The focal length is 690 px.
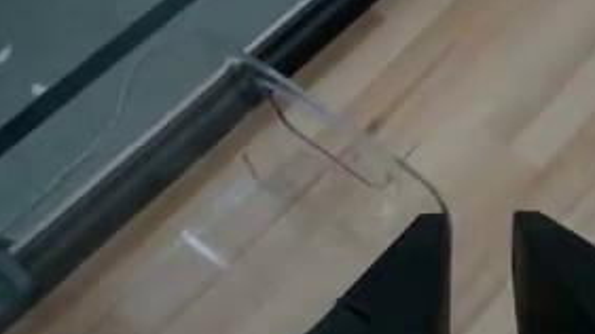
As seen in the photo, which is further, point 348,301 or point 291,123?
point 291,123

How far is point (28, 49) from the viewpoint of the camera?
178.7 centimetres

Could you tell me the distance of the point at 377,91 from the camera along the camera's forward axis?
1.304 ft

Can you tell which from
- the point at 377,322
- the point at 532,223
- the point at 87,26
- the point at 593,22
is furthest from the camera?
the point at 87,26

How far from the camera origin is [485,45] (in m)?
0.39

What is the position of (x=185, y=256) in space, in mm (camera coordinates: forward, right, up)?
(378, -57, -47)

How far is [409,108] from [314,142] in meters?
0.06

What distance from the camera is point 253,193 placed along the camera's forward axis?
1.266 feet

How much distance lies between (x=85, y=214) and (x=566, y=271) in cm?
34.6

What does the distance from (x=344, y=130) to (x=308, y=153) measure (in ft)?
0.08

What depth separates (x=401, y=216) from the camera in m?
0.35

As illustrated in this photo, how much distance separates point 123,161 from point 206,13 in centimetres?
135.4

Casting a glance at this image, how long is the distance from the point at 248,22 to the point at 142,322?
1.34 m

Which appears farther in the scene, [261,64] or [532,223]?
[261,64]

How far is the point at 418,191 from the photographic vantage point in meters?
0.36

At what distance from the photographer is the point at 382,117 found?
38.7cm

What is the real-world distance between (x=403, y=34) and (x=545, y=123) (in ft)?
0.35

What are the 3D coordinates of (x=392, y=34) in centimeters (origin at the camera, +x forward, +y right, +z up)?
(41.5, 5.9, 8.1)

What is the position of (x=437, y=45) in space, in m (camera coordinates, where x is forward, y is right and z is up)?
(0.403, 0.084, 0.073)

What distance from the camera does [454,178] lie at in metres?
0.36

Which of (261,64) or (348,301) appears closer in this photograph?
(348,301)

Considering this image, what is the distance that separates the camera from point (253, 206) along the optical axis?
0.38m

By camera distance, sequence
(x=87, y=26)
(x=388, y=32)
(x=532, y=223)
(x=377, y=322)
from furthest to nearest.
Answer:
(x=87, y=26) > (x=388, y=32) > (x=532, y=223) > (x=377, y=322)
